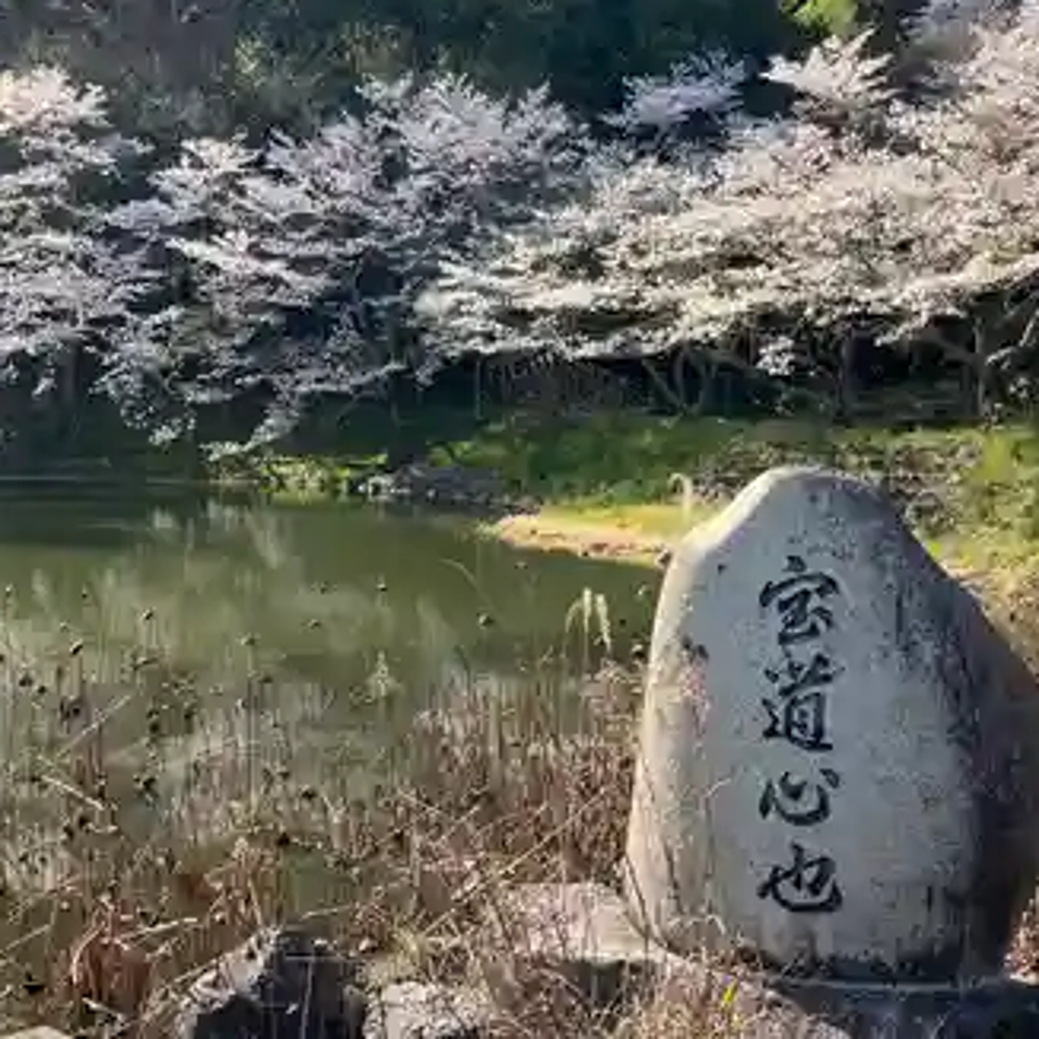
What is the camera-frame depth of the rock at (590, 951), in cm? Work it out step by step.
Edge pixels: (494, 910), (665, 966)
True size parallel to the image plane ≈ 36.3 cm
Apparent size = √((665 − 494)² + (966 − 910)²) = 180 px
Focal length ≈ 1920 px
Distance = focal length × true size / apparent size = 1920 × 36.3 / 180 = 387.2 cm
